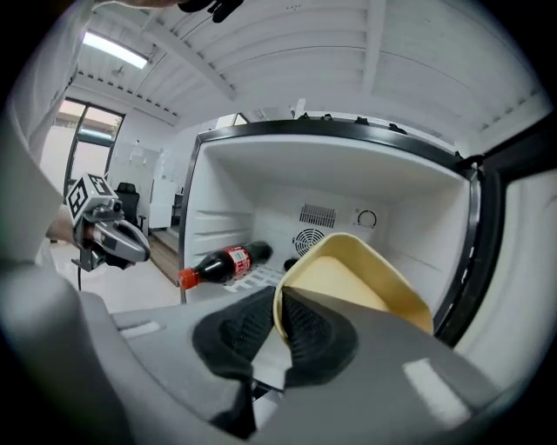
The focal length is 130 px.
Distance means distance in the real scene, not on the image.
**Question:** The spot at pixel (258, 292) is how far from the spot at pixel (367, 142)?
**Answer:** Around 17.3 centimetres, point to point.

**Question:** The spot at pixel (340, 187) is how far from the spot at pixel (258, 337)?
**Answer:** Around 28.0 centimetres, point to point.

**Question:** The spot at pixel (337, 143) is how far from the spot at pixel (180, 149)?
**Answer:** Around 392.1 centimetres, point to point.

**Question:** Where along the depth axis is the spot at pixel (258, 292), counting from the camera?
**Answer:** 9.6 centimetres, roughly.

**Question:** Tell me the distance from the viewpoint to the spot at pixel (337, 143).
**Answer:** Roughly 11.7 centimetres.

